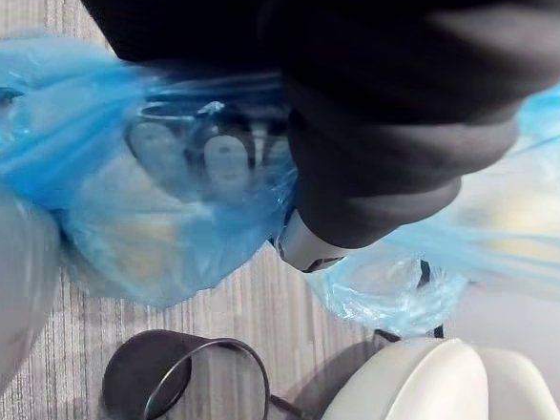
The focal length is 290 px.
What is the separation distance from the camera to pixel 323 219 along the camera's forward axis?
0.09 metres

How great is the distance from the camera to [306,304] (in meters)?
0.92

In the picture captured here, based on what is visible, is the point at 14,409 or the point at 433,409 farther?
the point at 433,409

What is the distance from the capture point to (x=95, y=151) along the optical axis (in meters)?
0.14

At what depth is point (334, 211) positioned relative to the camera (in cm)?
8.5

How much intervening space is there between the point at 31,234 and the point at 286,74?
18.9cm

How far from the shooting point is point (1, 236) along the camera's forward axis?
155 mm

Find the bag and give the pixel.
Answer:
[127, 196]

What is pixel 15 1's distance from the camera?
510mm

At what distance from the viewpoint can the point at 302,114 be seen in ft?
0.22

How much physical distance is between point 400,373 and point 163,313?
1.976ft

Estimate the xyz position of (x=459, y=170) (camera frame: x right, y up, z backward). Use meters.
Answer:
(0.039, 0.009, -0.061)

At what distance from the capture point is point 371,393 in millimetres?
695

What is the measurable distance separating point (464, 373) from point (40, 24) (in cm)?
123.2

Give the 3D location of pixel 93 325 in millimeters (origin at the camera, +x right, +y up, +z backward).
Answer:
(-342, -212, -548)

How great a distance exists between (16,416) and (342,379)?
87.8 centimetres

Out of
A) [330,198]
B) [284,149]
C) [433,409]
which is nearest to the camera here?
[330,198]

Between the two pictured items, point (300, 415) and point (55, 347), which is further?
point (300, 415)
